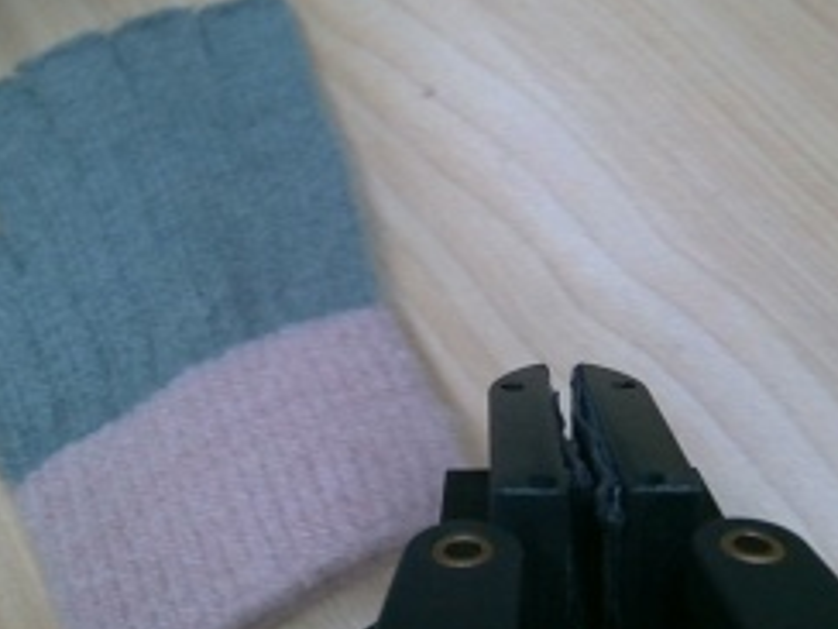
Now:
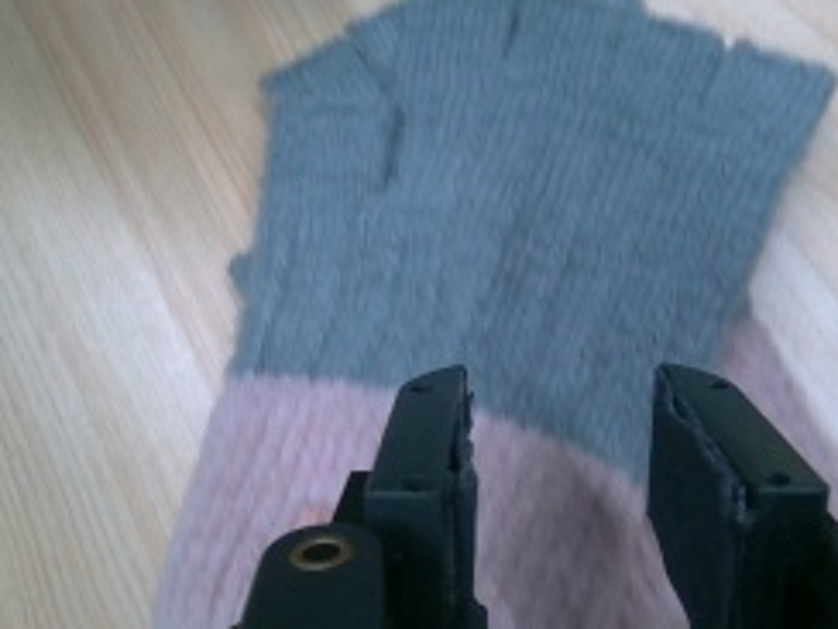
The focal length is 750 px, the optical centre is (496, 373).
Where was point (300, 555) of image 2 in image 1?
on the gripper
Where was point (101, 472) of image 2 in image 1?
out of view
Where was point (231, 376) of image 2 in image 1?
moved
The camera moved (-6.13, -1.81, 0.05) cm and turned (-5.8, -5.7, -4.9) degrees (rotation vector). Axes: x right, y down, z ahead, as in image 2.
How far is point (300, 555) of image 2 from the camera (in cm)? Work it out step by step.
Same point in image 1: it moves with the camera, so can't triangulate
Depth by eye ≈ 6.8 cm
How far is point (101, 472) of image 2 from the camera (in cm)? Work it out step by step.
Same point in image 1: out of view, so can't triangulate
Depth by eye ≈ 16.5 cm
